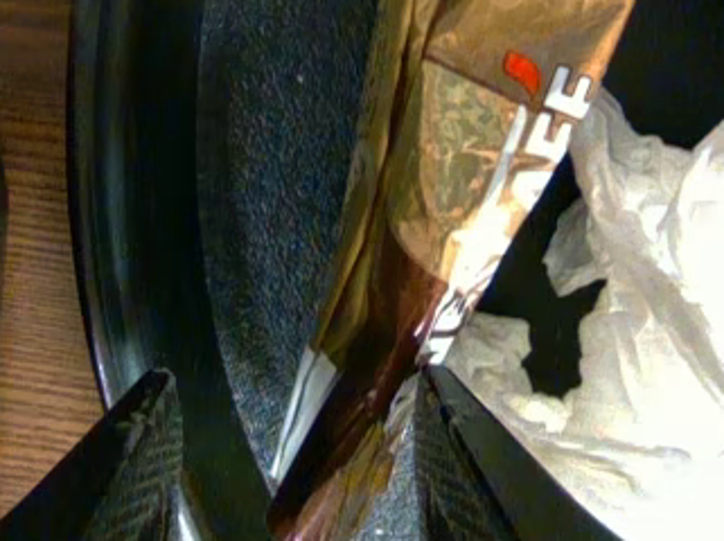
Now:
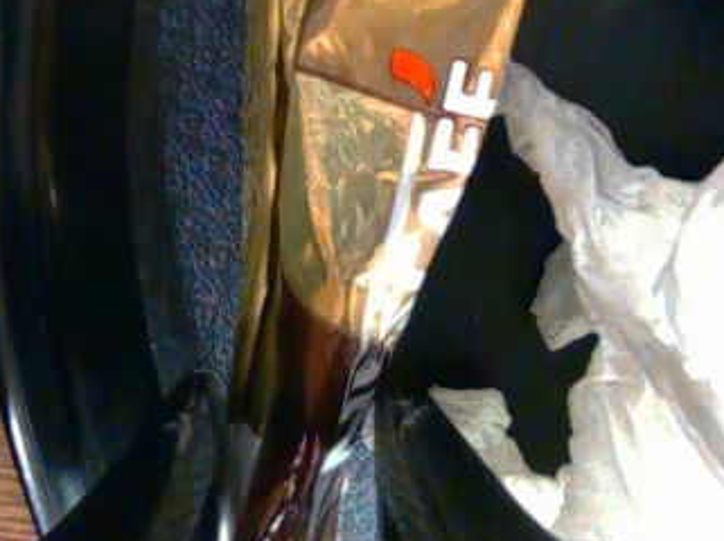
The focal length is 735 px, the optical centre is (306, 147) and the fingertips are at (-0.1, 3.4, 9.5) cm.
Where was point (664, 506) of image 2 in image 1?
[658, 411]
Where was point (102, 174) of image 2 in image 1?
[175, 124]
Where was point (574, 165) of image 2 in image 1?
[591, 130]
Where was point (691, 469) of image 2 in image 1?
[683, 381]
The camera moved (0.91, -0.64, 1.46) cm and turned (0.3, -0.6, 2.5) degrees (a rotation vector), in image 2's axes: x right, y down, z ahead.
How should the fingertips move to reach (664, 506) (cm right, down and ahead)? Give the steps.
In image 1: (658, 411)
Lens distortion: small
Without the rotation = (658, 411) rotated by (-0.3, 0.6, -2.5) degrees = (680, 401)
Shift in y = 401 - 506 = -105 px
Pixels from centre = 401 - 147 = 254 px
Depth = (focal length * move down - pixels from centre * move ahead) / shift = (735 * (-0.64) - 254 * 1.46) / (-105) = (-470.4 - 370.84) / (-105) = -841.24 / (-105) = 8.0 cm
Right of the camera = (x - centre x) * depth / focal length = (664 - 306) * 8.0 / 735 = 3.9 cm
Down from the camera = (y - centre y) * depth / focal length = (506 - 147) * 8.0 / 735 = 3.9 cm
From the fingertips = (right, down, depth) - fingertips = (3.9, 3.9, 8.0) - (-0.1, 3.4, 9.5) = (4.0, 0.5, -1.5) cm
Would closing now pinch that exact spot? maybe
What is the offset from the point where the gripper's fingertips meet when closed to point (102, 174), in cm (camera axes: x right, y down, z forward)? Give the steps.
In image 1: (175, 124)
Lens distortion: small
Without the rotation = (175, 124) rotated by (-0.3, 0.6, -2.5) degrees = (182, 133)
Shift in x = 182 - 102 = 80 px
Pixels from centre = 182 - 306 = -124 px
Depth = (focal length * move right - pixels from centre * move ahead) / shift = (735 * 0.91 - (-124) * 1.46) / 80 = (668.85 - (-181.04)) / 80 = 849.89 / 80 = 10.6 cm
Right of the camera = (x - centre x) * depth / focal length = (102 - 306) * 10.6 / 735 = -2.9 cm
Down from the camera = (y - centre y) * depth / focal length = (174 - 147) * 10.6 / 735 = 0.4 cm
From the fingertips = (right, down, depth) - fingertips = (-2.9, 0.4, 10.6) - (-0.1, 3.4, 9.5) = (-2.8, -3.0, 1.1) cm
Would closing now pinch that exact spot? no
